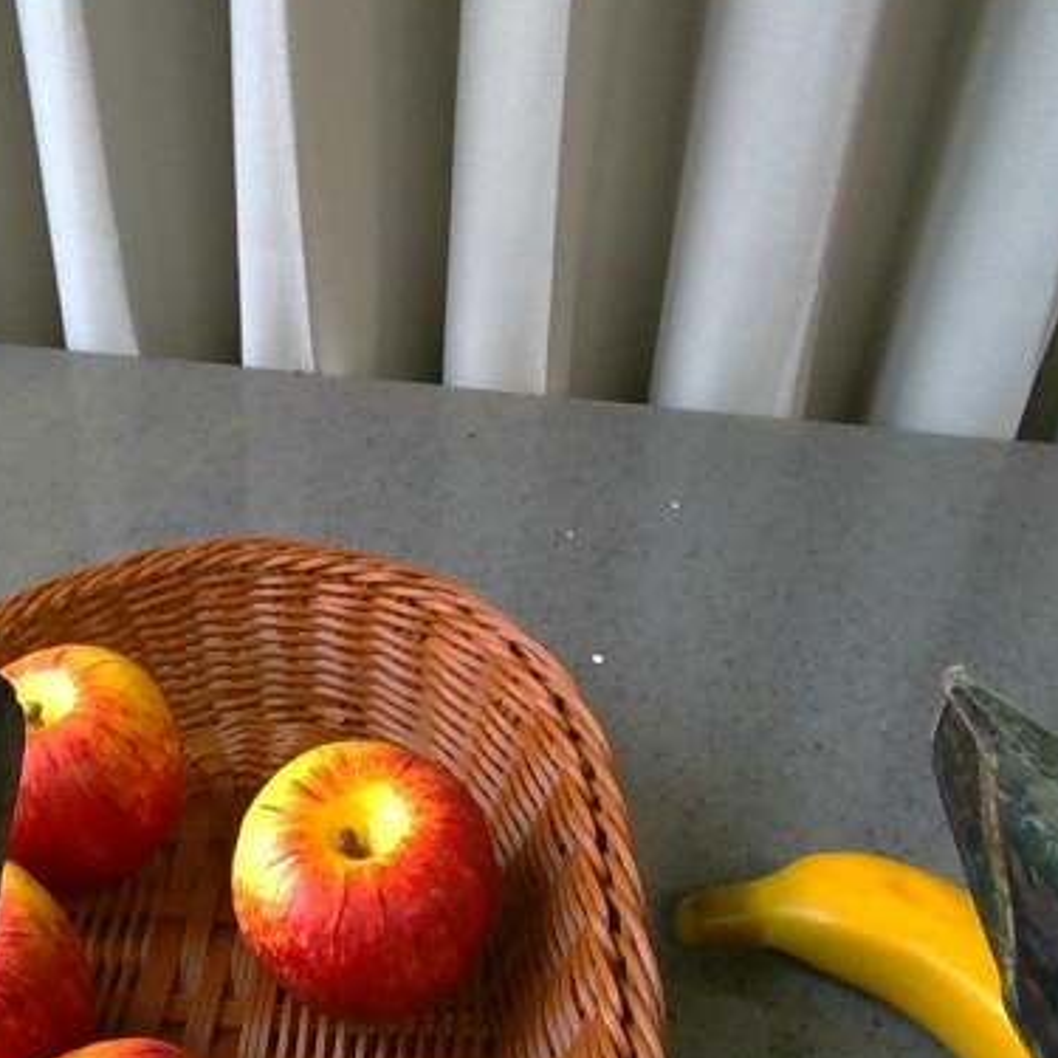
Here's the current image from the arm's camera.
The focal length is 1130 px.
On a centred gripper, which side is a bumper pad against the red apple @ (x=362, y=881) least needed, left or right?
=> right
In a left-right mirrored copy of this photo, which side shows the wicker basket @ (x=283, y=644), right or left?
=> right
If this photo were printed on thin paper and viewed from the printed side, on which side would the red apple be: left or right?
=> left
If a curtain were drawn across the photo starting from the right edge, would the wicker basket @ (x=283, y=644) be hidden before the centre is?
=> no
